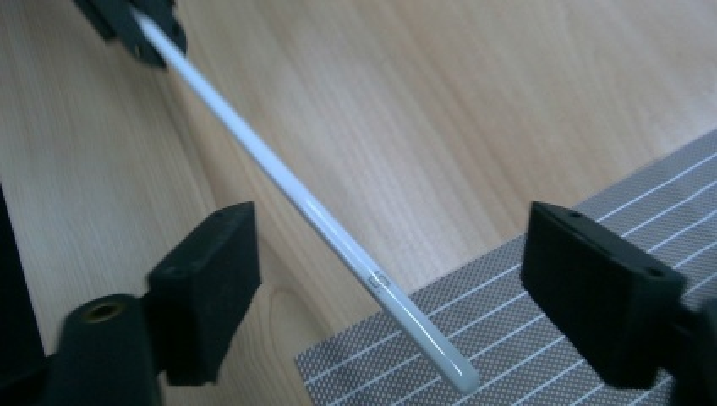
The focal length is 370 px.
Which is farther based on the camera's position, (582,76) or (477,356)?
(582,76)

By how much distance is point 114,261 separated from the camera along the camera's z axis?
168mm

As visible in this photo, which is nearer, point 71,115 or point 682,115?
point 71,115

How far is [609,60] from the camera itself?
8.93 inches

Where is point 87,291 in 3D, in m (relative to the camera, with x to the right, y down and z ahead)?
(-0.121, 0.040, 0.163)

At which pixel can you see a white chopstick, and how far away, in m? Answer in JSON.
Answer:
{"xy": [296, 198], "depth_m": 0.117}

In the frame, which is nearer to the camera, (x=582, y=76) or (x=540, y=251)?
(x=540, y=251)

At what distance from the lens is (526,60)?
22.2 centimetres

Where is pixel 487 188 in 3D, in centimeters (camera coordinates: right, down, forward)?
(6.9, -0.7, 19.4)

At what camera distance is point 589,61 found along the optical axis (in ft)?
0.739

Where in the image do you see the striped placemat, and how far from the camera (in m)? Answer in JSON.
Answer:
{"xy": [525, 339], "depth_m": 0.172}

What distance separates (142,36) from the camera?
0.472ft

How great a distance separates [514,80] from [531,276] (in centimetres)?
16.2

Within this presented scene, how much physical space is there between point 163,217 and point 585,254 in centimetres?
17.4

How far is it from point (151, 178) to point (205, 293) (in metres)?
0.138

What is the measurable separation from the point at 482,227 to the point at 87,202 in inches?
7.67

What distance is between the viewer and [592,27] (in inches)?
9.20

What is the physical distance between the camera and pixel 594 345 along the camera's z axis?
7.2cm

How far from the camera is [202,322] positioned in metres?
0.067
